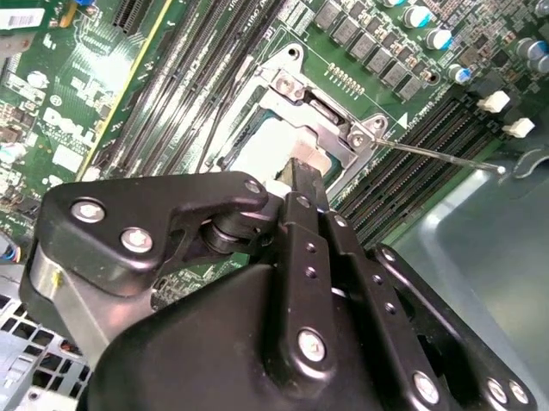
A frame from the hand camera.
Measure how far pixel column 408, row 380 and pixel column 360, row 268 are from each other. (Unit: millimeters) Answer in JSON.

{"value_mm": 37}

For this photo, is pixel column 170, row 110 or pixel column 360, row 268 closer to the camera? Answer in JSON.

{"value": "pixel column 360, row 268"}

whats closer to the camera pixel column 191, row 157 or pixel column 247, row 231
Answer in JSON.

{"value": "pixel column 247, row 231"}

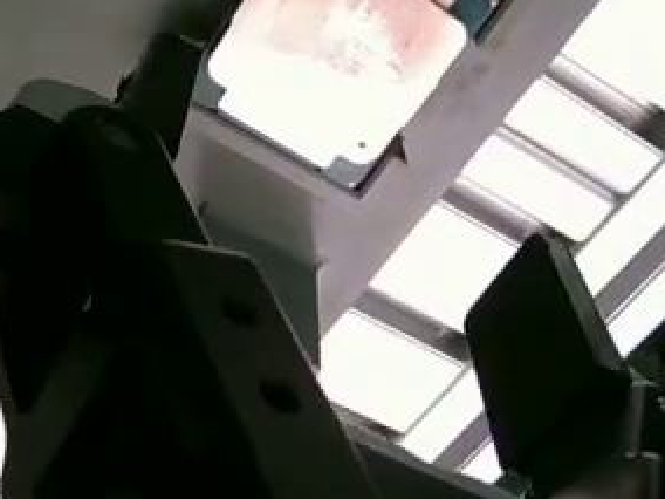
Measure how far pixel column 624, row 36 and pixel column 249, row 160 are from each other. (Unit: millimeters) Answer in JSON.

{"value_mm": 90}

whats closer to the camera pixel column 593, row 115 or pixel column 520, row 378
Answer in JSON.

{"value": "pixel column 520, row 378"}

